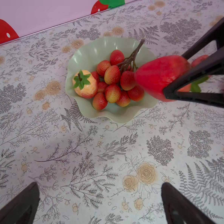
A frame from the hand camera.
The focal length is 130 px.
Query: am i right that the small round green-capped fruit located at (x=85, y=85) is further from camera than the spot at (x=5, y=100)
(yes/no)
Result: no
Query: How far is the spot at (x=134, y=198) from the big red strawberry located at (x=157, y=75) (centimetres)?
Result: approximately 22.2 centimetres
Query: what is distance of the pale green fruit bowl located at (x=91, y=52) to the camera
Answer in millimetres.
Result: approximately 335 millimetres
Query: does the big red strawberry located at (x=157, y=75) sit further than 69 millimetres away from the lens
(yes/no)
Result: yes
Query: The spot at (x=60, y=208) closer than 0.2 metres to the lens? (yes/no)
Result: no
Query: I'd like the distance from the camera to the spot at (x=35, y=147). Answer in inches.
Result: approximately 11.0 inches
